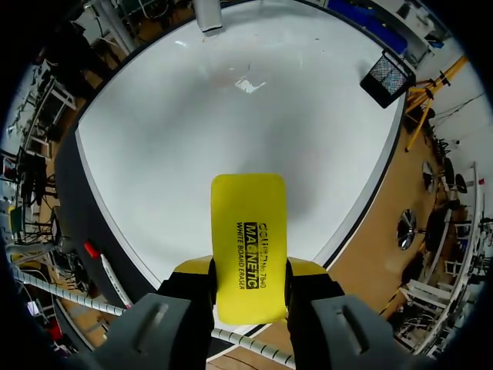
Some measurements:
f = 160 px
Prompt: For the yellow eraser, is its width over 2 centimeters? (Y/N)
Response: Y.

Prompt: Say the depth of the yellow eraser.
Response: Looks like 9.5 centimeters.

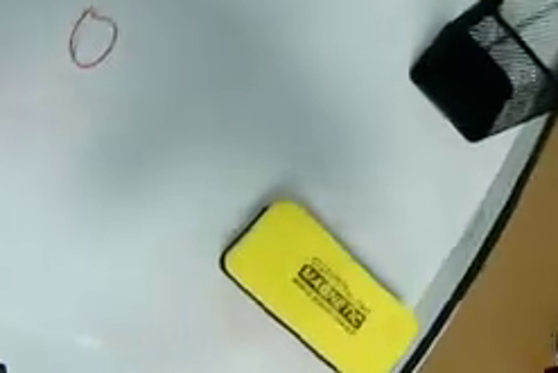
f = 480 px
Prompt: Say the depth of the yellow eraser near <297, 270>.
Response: Looks like 23.6 centimeters.

